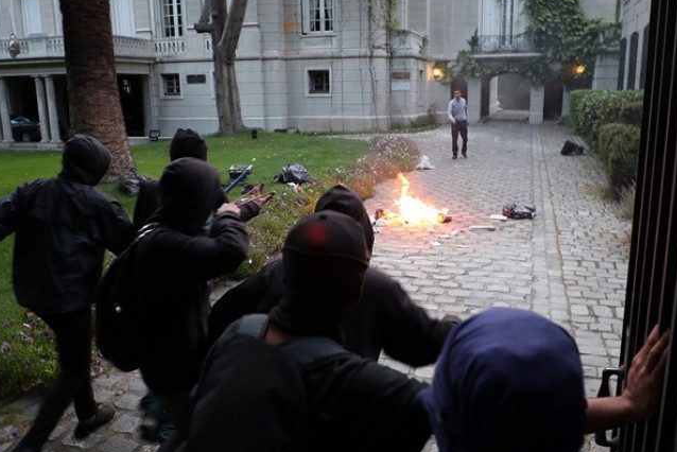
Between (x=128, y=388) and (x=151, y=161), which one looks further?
(x=151, y=161)

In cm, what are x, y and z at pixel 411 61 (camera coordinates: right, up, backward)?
(316, 726, -2781)

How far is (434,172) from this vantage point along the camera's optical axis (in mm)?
15525

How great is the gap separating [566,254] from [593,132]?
1127cm

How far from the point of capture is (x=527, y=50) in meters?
30.1

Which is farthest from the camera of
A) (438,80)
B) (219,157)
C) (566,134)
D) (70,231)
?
(438,80)

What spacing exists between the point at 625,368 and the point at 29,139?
31.1m

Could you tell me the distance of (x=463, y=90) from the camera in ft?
103

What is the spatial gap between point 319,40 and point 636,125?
54.8 feet

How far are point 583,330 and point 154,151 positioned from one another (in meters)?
16.7

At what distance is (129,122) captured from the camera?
3040cm

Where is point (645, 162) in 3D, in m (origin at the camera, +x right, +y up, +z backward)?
(1.26, 0.26, -2.65)

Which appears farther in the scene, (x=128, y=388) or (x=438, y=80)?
(x=438, y=80)

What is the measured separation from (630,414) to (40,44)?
30.2m

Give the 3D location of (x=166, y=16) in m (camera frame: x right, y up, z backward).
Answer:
(-7.87, 9.55, -28.35)

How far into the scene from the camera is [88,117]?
10.3m

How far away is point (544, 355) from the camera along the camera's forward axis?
4.05 feet

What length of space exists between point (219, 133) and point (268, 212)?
1538 centimetres

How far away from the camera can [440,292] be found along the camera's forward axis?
7161 millimetres

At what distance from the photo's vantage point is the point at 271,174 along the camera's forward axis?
1303 cm

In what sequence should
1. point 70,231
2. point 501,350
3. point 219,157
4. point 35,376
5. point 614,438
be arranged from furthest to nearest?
point 219,157, point 35,376, point 70,231, point 614,438, point 501,350

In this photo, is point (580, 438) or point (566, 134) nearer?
point (580, 438)

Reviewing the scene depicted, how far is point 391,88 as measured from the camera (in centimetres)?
2753
